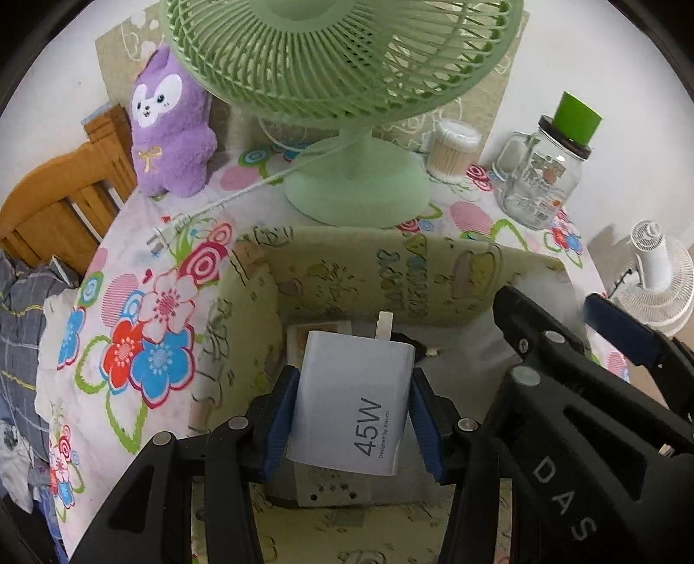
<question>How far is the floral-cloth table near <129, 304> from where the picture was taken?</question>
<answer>0.203 meters</answer>
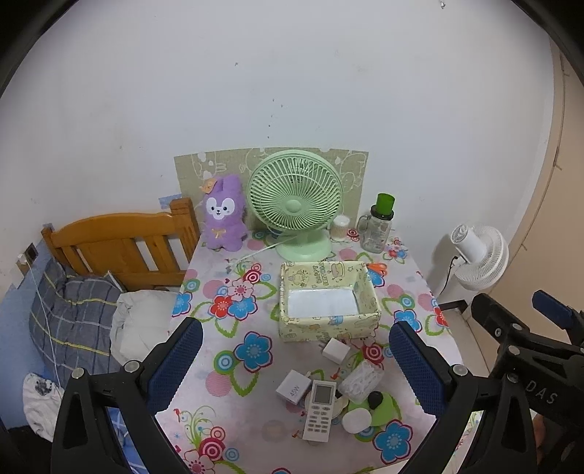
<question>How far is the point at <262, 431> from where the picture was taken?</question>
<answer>0.314 meters</answer>
